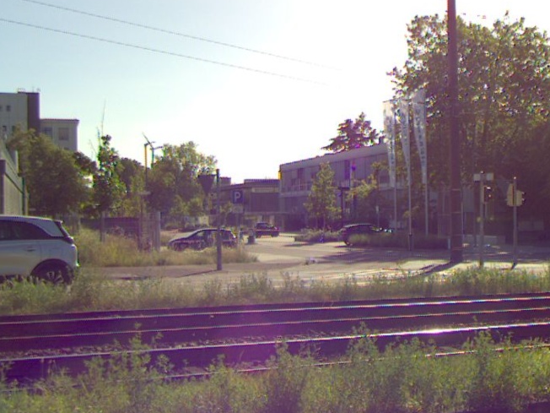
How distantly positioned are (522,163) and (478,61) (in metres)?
7.84

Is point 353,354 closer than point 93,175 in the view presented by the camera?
Yes

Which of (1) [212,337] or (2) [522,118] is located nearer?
(1) [212,337]

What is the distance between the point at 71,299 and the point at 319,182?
194 ft

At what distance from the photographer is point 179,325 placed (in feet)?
34.4

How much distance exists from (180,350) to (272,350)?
1.05m

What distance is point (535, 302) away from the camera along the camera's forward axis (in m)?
13.3

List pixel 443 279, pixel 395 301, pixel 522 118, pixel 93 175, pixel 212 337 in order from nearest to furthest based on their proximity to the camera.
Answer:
pixel 212 337 → pixel 395 301 → pixel 443 279 → pixel 93 175 → pixel 522 118

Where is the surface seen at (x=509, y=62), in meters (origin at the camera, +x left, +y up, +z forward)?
(-19.12, 11.28, 66.48)

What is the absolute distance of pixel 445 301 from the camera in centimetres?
1425

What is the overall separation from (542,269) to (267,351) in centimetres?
1012

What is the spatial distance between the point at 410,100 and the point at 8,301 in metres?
45.3

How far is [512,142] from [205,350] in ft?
170

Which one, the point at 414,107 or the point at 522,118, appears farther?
the point at 522,118

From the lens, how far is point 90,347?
29.9 ft

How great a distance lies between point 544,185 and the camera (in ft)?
160

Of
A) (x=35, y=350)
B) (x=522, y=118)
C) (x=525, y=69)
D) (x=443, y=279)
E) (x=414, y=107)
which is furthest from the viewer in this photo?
(x=522, y=118)

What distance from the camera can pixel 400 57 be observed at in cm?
6492

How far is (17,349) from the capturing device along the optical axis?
8.80 metres

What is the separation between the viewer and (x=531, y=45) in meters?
60.9

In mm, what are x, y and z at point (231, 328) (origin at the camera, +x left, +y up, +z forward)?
(551, -1520, 10796)

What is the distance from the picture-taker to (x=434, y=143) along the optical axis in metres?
59.8

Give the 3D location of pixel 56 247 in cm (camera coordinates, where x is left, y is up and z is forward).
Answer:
(419, -76, 1629)
